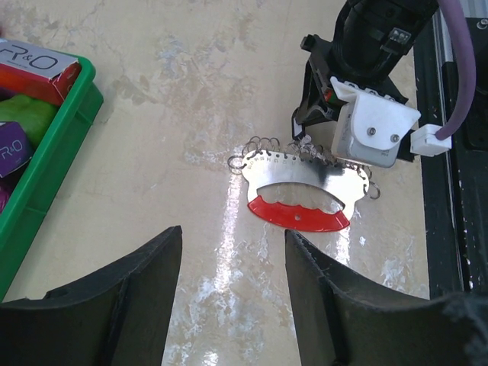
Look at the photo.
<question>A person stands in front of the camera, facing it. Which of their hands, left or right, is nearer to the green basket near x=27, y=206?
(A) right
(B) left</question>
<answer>(A) right</answer>
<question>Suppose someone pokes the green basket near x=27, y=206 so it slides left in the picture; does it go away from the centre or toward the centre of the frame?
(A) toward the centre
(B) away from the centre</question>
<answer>(B) away from the centre</answer>
